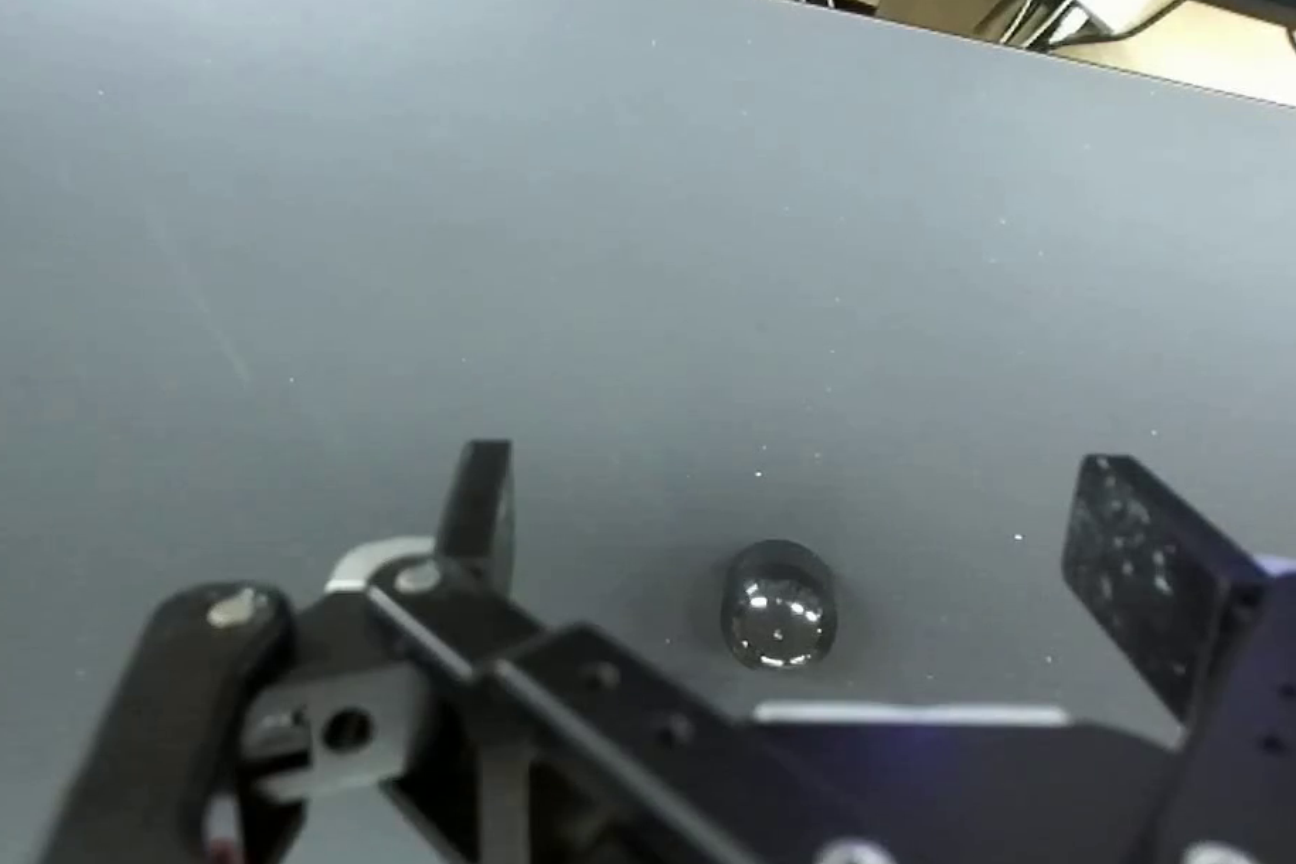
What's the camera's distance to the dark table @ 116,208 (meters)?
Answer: 0.53 meters.
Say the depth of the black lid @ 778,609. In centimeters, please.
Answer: 46 centimeters.
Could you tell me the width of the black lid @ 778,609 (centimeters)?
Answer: 5 centimeters.
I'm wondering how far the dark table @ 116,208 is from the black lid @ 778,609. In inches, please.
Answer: 15 inches.
